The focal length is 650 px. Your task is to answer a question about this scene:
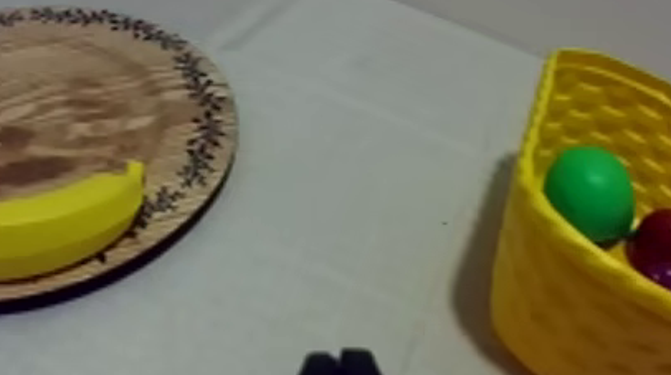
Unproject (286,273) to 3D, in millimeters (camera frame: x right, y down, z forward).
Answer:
(-26, 46, 345)

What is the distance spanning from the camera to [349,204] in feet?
1.29

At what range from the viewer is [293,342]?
31.2 centimetres

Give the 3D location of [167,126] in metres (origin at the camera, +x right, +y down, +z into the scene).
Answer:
(-0.108, -0.040, 0.403)

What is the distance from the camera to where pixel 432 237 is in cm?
38.9

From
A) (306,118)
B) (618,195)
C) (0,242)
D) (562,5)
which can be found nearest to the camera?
(0,242)

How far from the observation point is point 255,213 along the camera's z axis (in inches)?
14.69

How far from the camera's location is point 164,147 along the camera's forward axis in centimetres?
38.7

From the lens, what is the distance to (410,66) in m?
0.54

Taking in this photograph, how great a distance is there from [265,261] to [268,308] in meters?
0.03

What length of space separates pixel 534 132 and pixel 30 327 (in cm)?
26.5

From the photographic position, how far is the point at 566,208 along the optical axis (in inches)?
15.46

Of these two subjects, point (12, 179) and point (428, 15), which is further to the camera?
point (428, 15)

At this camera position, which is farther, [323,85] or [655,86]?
[323,85]

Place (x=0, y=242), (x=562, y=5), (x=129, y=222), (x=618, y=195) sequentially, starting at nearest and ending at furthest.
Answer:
(x=0, y=242) < (x=129, y=222) < (x=618, y=195) < (x=562, y=5)

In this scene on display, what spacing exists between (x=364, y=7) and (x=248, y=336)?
0.39m

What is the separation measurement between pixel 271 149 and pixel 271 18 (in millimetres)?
180

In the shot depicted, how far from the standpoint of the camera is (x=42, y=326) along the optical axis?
0.29 metres

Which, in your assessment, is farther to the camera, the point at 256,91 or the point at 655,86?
the point at 256,91

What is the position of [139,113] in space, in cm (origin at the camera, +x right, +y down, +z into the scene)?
(-13.1, -5.1, 41.7)

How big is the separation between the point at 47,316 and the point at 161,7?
12.81 inches

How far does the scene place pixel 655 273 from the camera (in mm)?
341

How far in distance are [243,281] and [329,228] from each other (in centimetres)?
6.6
